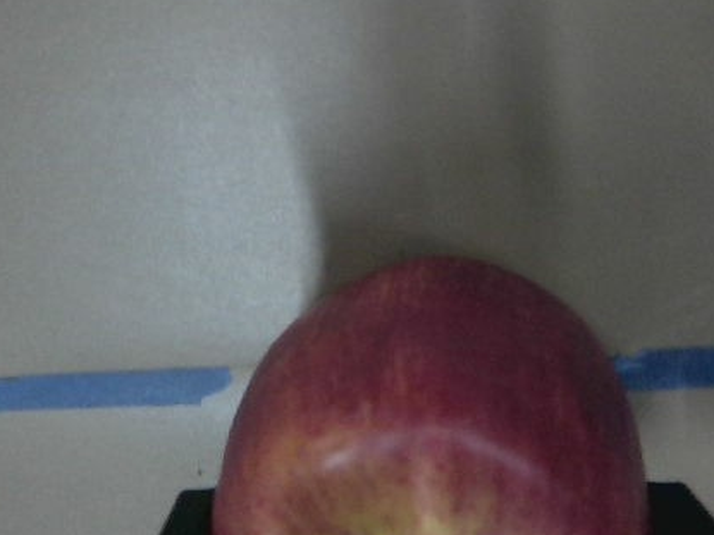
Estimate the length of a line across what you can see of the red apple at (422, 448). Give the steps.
Real span ≈ 8.0 cm
Opposite edges: (227, 448), (639, 448)
Span in the image = 639 - 227 = 412 px
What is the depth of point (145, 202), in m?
0.17
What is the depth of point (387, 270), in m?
0.17
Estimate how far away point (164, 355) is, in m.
0.18
